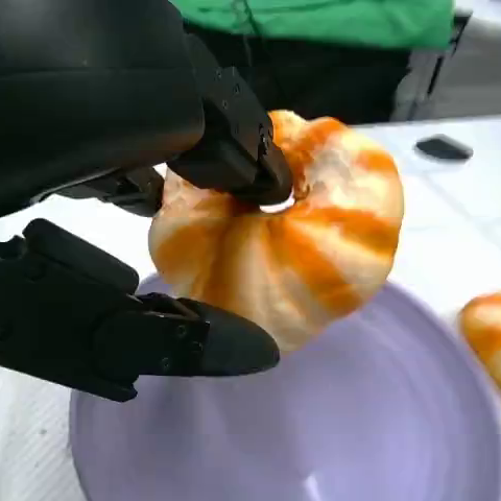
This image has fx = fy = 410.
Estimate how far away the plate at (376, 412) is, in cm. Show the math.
Physical span ≈ 19.5 cm
Opposite edges: (74, 392), (487, 392)
Span in the image = 487 - 74 = 413 px
Depth = focal length * physical span / span in the image = 410 * 19.5 / 413 = 19.4 cm
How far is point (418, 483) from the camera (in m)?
0.18
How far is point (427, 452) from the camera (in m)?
0.19
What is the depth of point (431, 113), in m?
0.73
